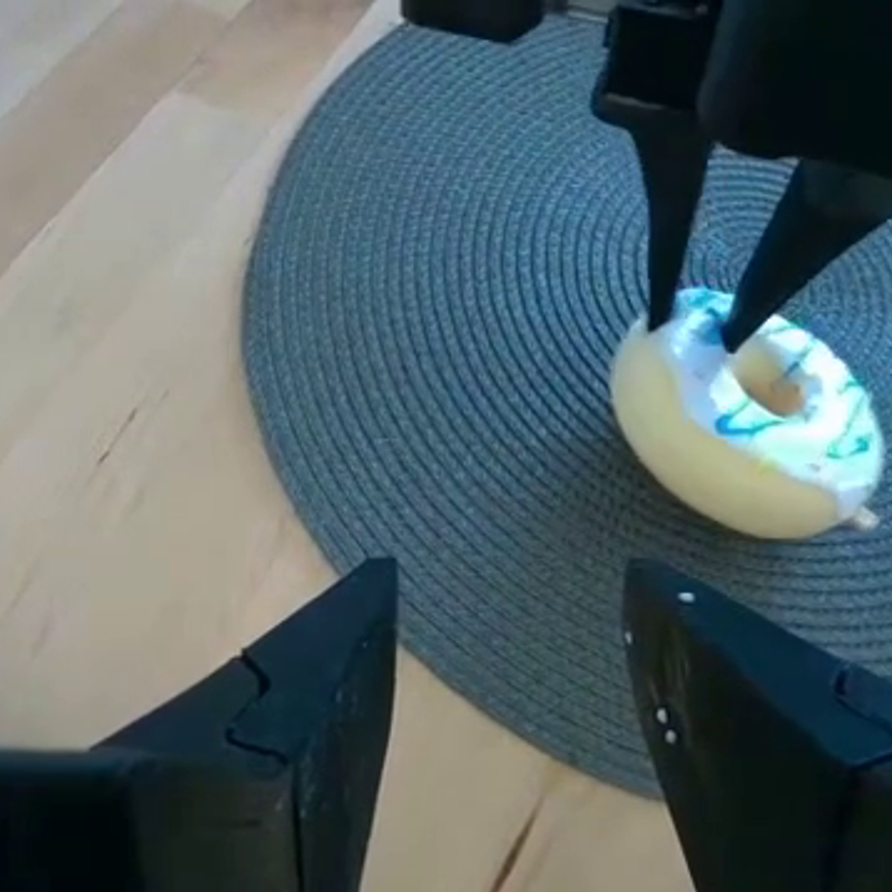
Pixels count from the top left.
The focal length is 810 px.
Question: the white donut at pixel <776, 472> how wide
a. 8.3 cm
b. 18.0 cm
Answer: a

